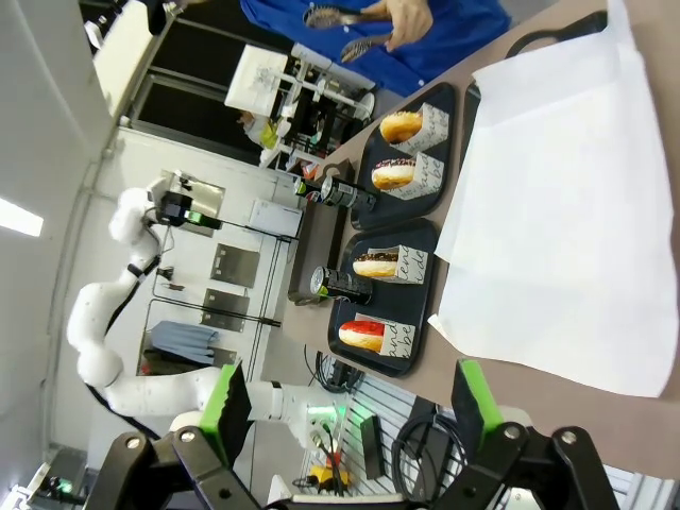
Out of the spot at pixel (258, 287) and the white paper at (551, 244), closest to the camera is the white paper at (551, 244).
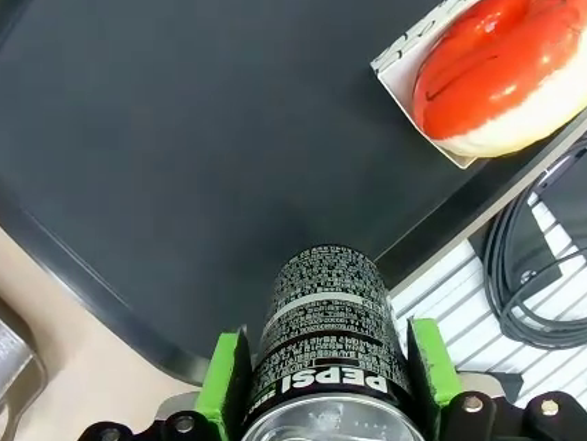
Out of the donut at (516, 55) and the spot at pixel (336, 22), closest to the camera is the donut at (516, 55).
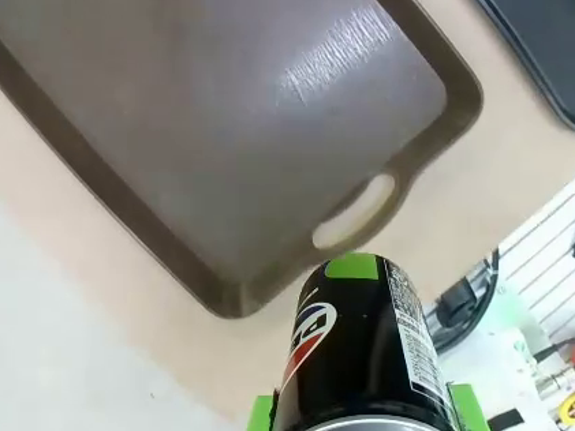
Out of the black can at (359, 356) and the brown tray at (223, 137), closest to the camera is the black can.
